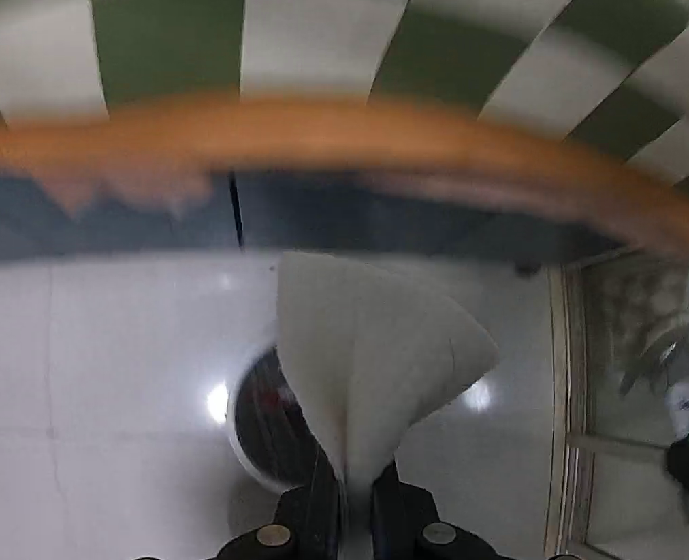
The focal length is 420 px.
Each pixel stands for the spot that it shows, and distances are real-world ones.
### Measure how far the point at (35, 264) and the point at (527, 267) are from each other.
~113.8 centimeters

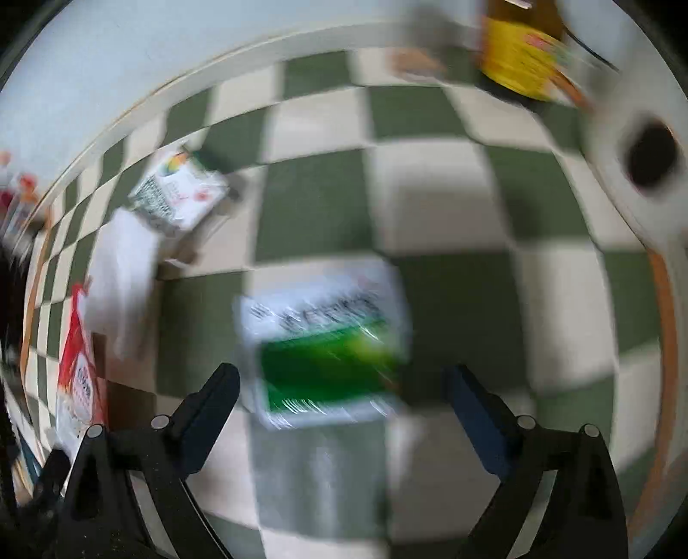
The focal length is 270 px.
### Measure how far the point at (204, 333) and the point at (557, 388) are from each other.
~20.7 centimeters

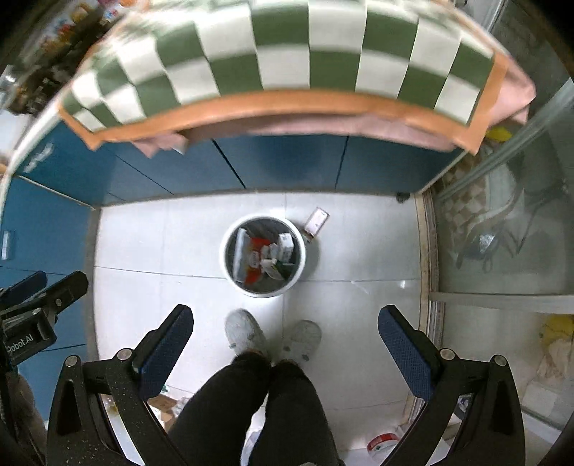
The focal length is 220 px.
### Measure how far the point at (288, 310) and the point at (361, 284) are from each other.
~30.3 centimeters

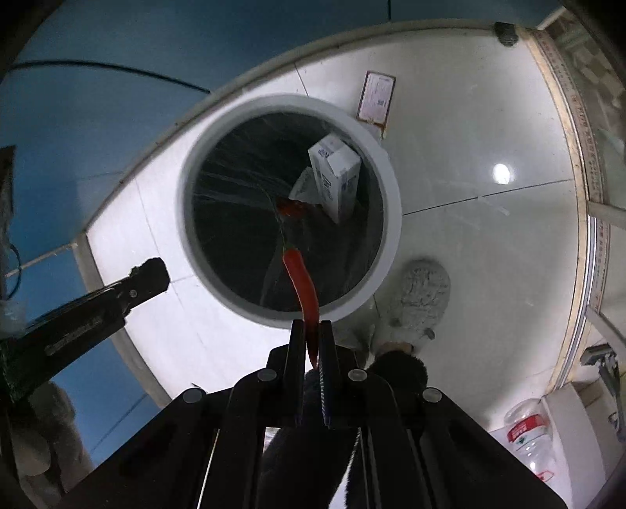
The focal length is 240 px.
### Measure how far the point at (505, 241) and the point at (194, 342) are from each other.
~79.5 centimeters

